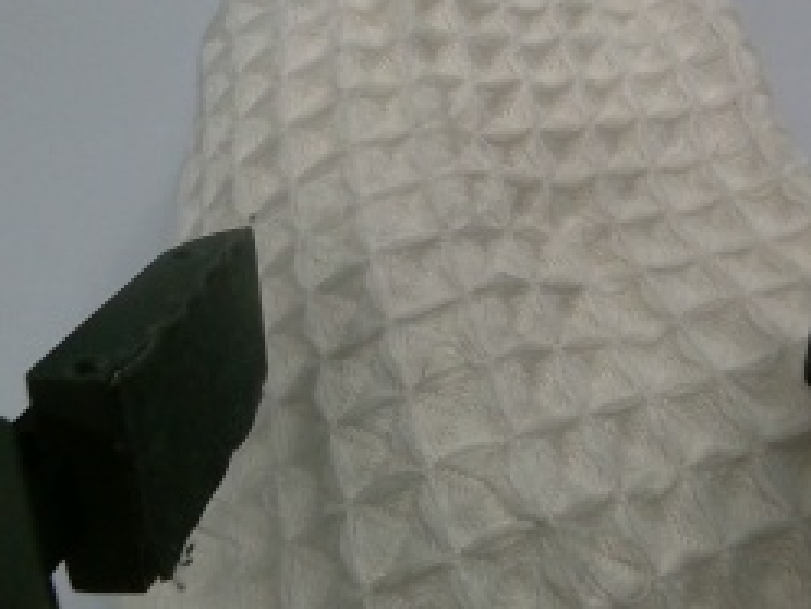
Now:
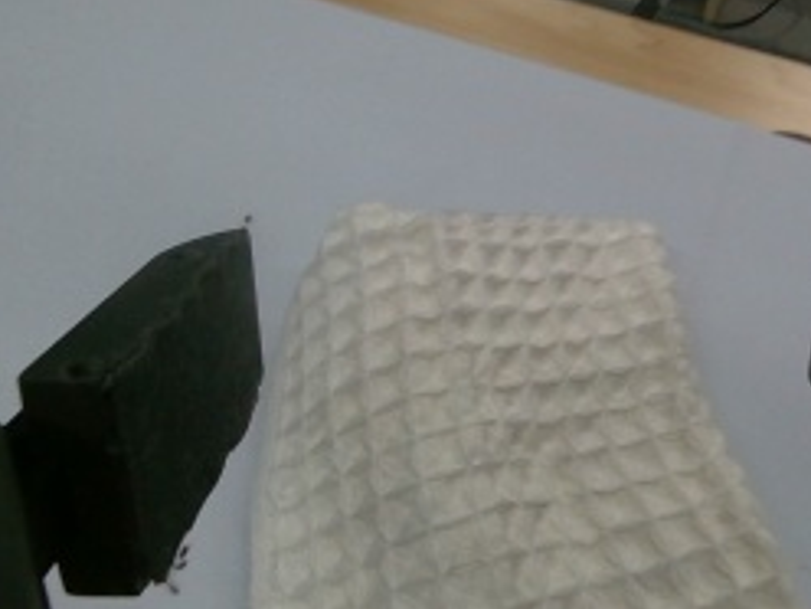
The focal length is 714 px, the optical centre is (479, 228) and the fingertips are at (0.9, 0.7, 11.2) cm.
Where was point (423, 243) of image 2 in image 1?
out of view
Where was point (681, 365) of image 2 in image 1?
[766, 147]
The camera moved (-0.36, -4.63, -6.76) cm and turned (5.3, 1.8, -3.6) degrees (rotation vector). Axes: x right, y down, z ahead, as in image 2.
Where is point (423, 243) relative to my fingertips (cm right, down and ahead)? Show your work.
Same point in image 1: out of view, so can't triangulate
Depth ≈ 22.1 cm
Right of the camera = (x - centre x) × depth / focal length = (423 - 479) × 22.1 / 714 = -1.7 cm
Down from the camera = (y - centre y) × depth / focal length = (243 - 228) × 22.1 / 714 = 0.5 cm
Offset = (right, down, depth) - fingertips = (-1.7, 0.5, 22.1) - (0.9, 0.7, 11.2) = (-2.6, -0.2, 10.9) cm
Between the fingers? no
